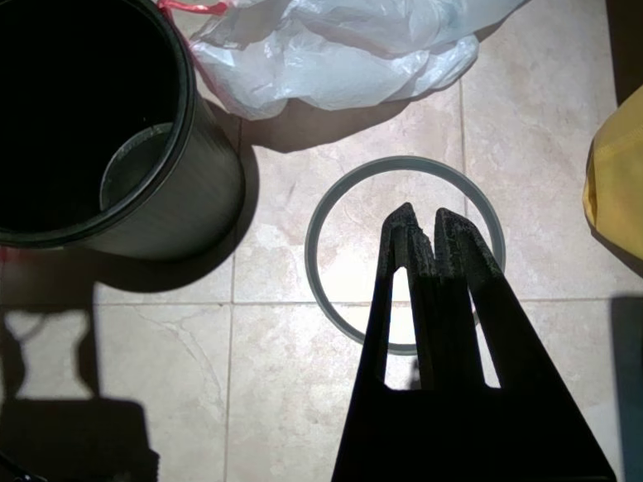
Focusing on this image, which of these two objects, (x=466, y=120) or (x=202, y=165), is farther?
(x=466, y=120)

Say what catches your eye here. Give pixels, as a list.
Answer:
- hoop [402, 163]

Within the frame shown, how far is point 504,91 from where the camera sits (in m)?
0.716

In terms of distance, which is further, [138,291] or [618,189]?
[138,291]

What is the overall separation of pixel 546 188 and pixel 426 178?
16.2 cm

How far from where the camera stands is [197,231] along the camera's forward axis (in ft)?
2.096

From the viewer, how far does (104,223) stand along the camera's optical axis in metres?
0.453

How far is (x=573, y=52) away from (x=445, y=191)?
27.5cm

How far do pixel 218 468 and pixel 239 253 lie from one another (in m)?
0.269

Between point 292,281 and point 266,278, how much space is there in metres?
0.035

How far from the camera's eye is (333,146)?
2.404 feet

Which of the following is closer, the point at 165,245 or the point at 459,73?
the point at 165,245

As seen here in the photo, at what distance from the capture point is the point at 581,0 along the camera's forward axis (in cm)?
72.6

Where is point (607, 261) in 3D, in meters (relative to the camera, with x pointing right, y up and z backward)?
(0.372, -0.027, -0.658)

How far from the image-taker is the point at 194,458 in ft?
2.222

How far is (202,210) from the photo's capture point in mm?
602

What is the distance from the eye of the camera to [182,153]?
47.9 centimetres

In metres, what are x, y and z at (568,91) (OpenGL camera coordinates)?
(0.342, 0.209, -0.705)
